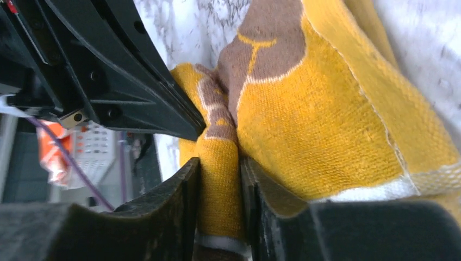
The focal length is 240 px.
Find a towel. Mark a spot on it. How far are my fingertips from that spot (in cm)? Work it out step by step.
Where the fingertips would meet: at (221, 161), depth ≈ 14.9 cm
Towel: at (307, 101), depth ≈ 10.9 cm
Ahead = object depth - fingertip depth = 10.9 - 14.9 = -4.0 cm
Right of the fingertips ≈ 4.2 cm
Down from the fingertips ≈ -3.2 cm
Straight-line distance = √(ahead² + right² + down²) = √((-4.0)² + 4.2² + (-3.2)²) = 6.6 cm
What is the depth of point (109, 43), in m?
0.14
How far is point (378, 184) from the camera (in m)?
0.08
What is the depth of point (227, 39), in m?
0.19
